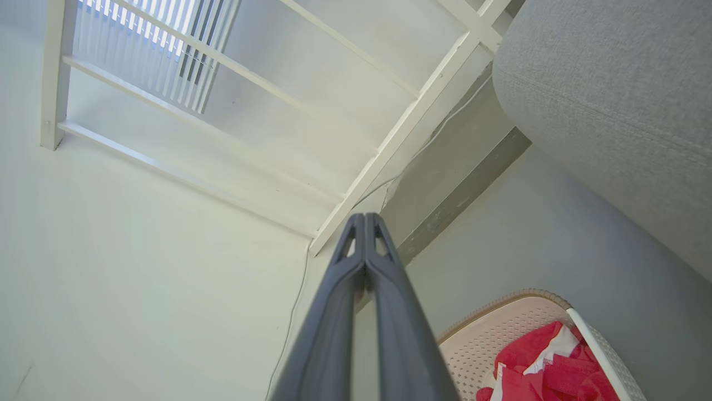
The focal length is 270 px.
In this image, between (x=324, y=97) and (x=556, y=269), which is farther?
(x=324, y=97)

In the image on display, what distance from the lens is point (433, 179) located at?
76.4 cm

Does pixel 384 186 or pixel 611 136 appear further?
pixel 384 186

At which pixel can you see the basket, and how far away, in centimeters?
[489, 335], 38.7 centimeters

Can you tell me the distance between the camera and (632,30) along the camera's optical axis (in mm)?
164

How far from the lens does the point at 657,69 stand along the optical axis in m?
0.146

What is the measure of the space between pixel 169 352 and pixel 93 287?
10.24 inches

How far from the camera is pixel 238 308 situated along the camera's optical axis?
2.712 ft

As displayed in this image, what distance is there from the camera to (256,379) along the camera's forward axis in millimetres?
824

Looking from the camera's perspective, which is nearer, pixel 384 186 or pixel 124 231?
pixel 124 231

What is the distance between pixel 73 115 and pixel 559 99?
1.072 metres

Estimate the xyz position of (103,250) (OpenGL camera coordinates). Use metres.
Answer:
(-0.667, -0.133, -0.701)

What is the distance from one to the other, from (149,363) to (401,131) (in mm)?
916

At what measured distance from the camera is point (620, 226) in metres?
0.388

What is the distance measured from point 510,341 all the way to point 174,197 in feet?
2.907

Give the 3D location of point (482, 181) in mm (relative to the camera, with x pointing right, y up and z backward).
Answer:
(305, 45, -651)

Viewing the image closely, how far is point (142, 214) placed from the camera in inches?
29.75

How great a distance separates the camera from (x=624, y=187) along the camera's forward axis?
0.199 meters
